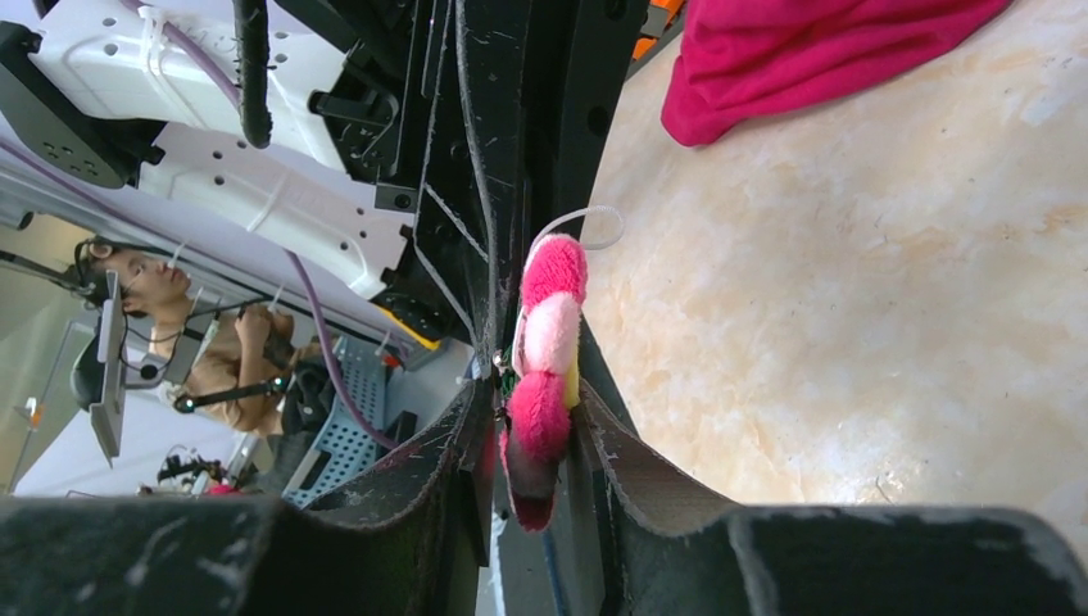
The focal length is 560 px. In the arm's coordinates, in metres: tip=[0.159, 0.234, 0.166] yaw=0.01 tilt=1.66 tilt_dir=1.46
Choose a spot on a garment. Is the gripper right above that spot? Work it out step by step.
Garment: pixel (776, 54)
Where the gripper would land: (529, 388)
Error right in the image ≈ 0.096 m
Error up in the image ≈ 0.271 m
Image right, in the arm's axes = (cos(yaw), sin(yaw)) = (cos(0.01), sin(0.01)) = (1.000, 0.010)
Image up, in the arm's axes = (-sin(yaw), cos(yaw)) = (-0.010, 1.000)
Move = error right × image right + error up × image up = 0.096 × (1.000, 0.010) + 0.271 × (-0.010, 1.000) = (0.093, 0.272) m
Target = tip + move = (0.159, 0.234) + (0.093, 0.272) = (0.252, 0.506) m
Distance to move = √(0.093² + 0.272²) = 0.287 m
Lined up (within 0.02 m)? 0.287 ≥ 0.02, so no
